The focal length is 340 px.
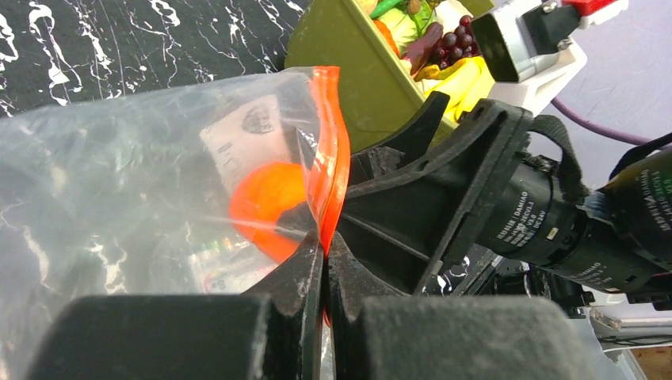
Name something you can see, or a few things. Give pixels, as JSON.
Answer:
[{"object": "clear crinkly zip-top bag", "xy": [120, 166]}]

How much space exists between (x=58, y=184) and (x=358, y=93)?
1.040 ft

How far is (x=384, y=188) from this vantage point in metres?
0.164

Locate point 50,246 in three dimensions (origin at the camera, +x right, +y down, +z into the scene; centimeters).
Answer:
(-23.5, 4.5, 28.4)

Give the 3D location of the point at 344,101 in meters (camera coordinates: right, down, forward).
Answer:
(0.018, -0.116, 0.433)

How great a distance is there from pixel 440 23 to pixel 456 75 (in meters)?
0.192

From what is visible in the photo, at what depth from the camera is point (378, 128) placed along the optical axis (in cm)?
41.7

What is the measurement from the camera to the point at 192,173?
35.9cm

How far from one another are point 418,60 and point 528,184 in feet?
1.147

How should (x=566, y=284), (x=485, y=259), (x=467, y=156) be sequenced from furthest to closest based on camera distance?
(x=485, y=259) > (x=566, y=284) > (x=467, y=156)

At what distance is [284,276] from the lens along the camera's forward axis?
0.092m

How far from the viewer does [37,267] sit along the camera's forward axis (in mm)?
274

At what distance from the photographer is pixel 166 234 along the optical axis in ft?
1.076

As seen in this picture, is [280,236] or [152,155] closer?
[280,236]

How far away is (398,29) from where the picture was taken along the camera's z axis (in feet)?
1.687

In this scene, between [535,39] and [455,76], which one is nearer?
[535,39]

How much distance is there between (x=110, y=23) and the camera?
378 mm

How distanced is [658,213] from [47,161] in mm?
428
